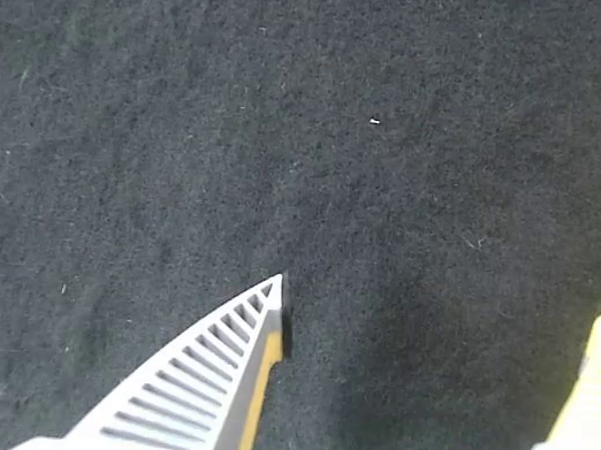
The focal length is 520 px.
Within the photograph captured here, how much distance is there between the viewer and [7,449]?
15.6 centimetres

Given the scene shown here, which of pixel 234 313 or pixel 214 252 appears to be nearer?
pixel 234 313

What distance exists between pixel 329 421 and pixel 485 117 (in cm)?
10.1

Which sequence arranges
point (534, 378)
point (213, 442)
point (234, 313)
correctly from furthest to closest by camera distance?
1. point (534, 378)
2. point (234, 313)
3. point (213, 442)

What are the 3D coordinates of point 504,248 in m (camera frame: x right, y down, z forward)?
(0.059, 0.007, 0.150)

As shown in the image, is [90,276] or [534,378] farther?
[90,276]

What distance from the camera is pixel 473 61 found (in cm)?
16.6

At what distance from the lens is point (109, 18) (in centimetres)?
19.0

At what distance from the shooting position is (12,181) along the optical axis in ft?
0.585

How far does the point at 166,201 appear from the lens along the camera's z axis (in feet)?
0.552

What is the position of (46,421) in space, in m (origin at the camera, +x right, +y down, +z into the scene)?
(-0.074, 0.057, 0.157)

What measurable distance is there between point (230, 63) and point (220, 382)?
0.116 m

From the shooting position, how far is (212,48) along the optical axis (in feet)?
0.592

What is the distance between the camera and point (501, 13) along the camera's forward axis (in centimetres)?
16.9

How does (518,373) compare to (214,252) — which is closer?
(518,373)

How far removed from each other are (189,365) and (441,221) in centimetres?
8.7

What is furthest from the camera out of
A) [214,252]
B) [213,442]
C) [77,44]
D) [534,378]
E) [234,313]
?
[77,44]

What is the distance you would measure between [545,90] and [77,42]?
0.160 m

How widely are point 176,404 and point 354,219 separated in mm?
82

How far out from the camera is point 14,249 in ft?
0.564

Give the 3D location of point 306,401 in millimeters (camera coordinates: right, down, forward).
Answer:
(2, 49, 147)

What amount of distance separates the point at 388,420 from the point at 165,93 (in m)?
0.125

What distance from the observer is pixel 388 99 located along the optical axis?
167 millimetres
